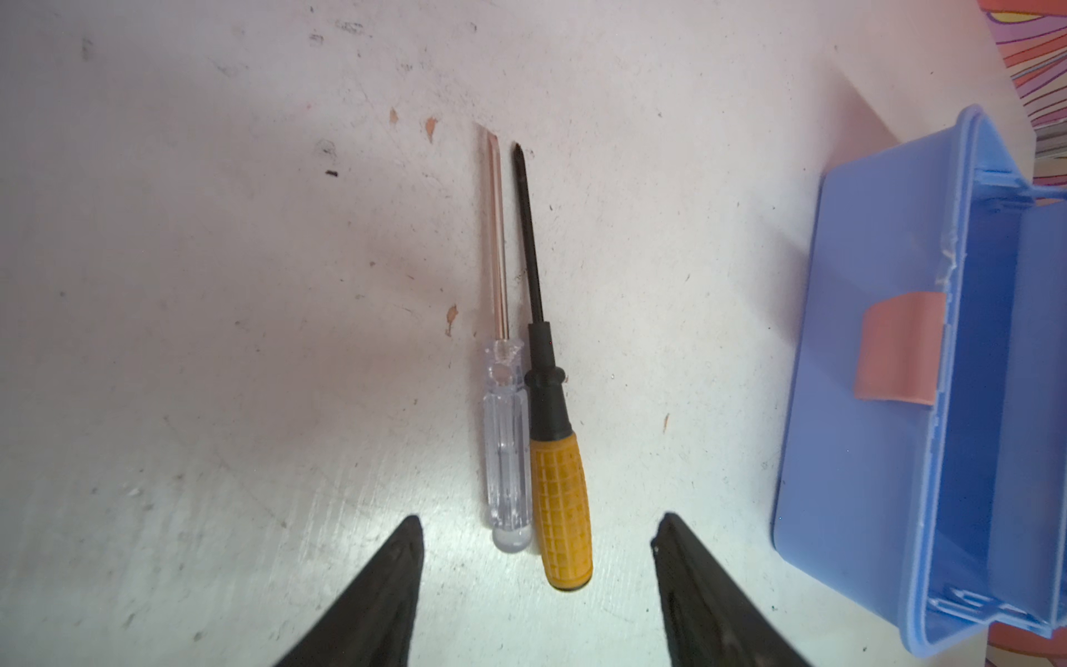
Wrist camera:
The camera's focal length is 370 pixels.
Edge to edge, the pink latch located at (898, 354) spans four centimetres.
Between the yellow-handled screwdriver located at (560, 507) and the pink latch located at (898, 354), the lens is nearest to the yellow-handled screwdriver.
